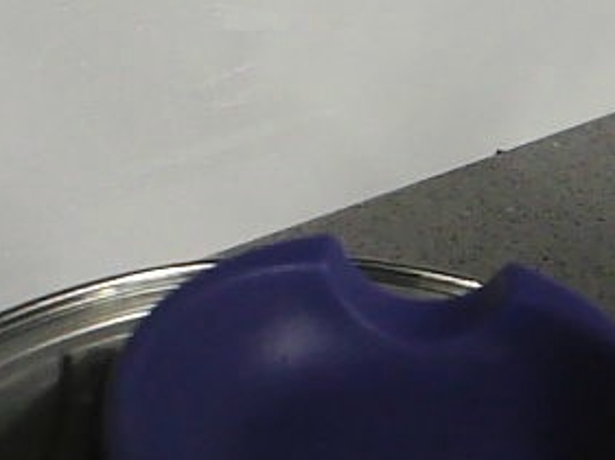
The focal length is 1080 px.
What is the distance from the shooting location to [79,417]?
0.101m

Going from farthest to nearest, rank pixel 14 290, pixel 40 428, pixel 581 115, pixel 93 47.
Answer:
pixel 581 115
pixel 14 290
pixel 93 47
pixel 40 428

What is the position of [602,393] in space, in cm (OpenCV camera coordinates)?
(3.0, 1.7, 11.0)

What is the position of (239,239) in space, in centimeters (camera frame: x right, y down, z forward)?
(-2.9, 0.4, 47.1)

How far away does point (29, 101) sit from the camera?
1.271 ft

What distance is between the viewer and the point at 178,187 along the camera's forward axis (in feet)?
1.442

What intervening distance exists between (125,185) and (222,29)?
7.1cm

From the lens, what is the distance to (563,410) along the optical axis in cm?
11.1

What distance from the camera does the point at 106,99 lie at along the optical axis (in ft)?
1.317

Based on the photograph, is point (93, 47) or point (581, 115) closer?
point (93, 47)

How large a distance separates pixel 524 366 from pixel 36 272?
33.8 centimetres

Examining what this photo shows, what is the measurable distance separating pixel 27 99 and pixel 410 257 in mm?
167

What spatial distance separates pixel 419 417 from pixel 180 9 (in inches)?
12.07

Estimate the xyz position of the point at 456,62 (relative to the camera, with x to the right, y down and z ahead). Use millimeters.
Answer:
(67, -75, 477)

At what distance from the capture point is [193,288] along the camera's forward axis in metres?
0.116

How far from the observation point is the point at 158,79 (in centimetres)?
40.8

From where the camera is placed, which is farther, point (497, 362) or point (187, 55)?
point (187, 55)

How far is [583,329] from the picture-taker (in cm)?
11.4

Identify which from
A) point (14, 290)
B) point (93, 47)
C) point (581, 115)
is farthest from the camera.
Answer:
point (581, 115)

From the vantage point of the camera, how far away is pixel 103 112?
0.404m

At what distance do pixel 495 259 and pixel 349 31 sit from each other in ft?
0.373

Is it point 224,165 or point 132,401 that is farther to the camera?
point 224,165

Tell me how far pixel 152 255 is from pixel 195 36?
0.097 meters
